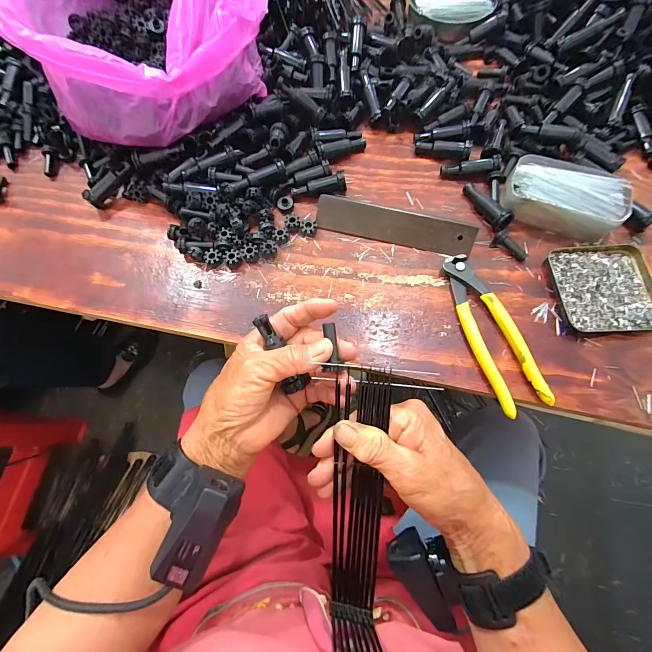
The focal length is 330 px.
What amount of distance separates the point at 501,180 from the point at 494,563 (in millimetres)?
383

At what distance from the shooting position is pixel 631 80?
39.6 centimetres

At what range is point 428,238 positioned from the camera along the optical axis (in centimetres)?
36.8

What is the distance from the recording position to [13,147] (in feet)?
1.44

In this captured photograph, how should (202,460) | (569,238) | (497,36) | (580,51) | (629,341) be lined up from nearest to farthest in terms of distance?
1. (202,460)
2. (629,341)
3. (569,238)
4. (580,51)
5. (497,36)

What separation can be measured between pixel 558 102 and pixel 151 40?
1.641ft

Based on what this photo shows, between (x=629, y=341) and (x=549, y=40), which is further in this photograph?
(x=549, y=40)

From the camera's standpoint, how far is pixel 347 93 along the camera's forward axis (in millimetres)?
426

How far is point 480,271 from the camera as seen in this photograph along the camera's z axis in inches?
14.17

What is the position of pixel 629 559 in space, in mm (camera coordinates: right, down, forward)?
(795, 611, 872)

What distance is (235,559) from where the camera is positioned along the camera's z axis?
37.8cm

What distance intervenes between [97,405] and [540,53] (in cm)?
129.8

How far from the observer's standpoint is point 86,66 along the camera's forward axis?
31.7 centimetres

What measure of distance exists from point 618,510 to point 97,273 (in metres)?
1.31

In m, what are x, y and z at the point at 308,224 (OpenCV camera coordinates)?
(-0.020, -0.115, 0.380)

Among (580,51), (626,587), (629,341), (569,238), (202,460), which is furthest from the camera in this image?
(626,587)

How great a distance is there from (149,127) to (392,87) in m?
0.30

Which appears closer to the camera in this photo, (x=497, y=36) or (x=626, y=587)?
(x=497, y=36)

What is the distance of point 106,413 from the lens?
101.4 cm

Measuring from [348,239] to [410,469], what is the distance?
25.5 cm

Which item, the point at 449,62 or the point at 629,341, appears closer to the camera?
the point at 629,341

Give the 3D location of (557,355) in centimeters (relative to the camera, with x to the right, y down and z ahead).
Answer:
(22.7, 2.9, 32.7)

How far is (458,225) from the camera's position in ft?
1.18
